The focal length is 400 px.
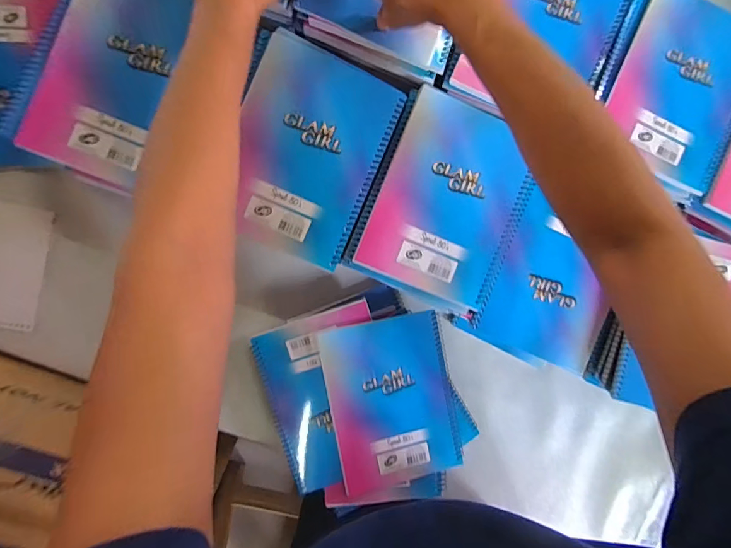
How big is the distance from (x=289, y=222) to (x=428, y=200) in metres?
0.147

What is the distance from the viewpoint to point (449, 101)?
0.427 meters

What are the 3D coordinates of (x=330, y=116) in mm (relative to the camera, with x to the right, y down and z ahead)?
(-35, -159, 407)

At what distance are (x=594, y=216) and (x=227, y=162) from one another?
0.255 meters

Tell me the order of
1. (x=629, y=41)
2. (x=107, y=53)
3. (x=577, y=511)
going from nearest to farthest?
(x=107, y=53)
(x=629, y=41)
(x=577, y=511)

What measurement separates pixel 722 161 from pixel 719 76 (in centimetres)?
9.5

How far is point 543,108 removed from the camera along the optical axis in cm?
28.7

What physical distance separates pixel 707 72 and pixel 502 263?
1.032 feet

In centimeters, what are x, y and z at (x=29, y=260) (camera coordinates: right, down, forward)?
(-40.6, -1.7, 48.8)

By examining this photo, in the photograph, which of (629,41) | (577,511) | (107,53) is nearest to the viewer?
(107,53)

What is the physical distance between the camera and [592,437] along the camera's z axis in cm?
57.3

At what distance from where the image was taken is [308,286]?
1.705 feet

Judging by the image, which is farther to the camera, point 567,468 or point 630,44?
point 567,468

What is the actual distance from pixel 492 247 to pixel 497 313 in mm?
74

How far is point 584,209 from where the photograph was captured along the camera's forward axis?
0.928 feet

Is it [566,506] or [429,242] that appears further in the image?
[566,506]

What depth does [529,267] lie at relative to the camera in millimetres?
453

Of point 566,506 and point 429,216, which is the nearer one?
point 429,216

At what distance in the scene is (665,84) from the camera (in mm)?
454

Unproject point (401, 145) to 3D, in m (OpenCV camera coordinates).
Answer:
(0.038, -0.135, 0.424)

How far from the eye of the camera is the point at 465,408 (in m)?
0.529

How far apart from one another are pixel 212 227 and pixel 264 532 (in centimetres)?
145.7

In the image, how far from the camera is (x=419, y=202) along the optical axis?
424 mm
